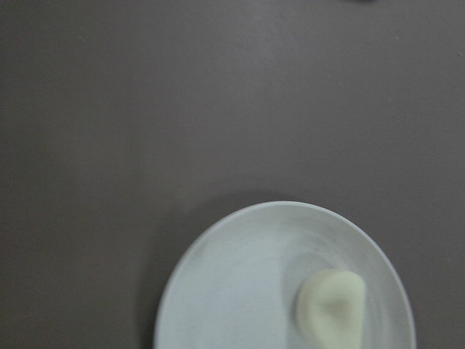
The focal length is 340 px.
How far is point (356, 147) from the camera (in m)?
0.31
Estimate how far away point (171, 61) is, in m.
0.28
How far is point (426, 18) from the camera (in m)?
0.35
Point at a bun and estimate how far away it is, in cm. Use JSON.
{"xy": [333, 309], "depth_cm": 26.0}
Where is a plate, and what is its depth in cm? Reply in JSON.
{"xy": [218, 246], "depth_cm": 25.4}
